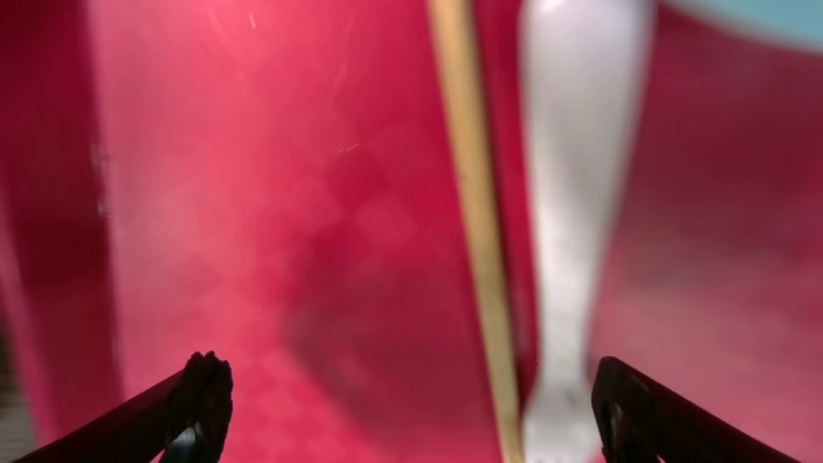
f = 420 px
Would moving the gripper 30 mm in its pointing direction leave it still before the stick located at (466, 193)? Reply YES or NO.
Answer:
NO.
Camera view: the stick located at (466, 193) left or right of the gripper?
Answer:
Right.
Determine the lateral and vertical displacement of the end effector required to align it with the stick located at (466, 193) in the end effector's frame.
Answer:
Right by 13 mm, up by 39 mm.
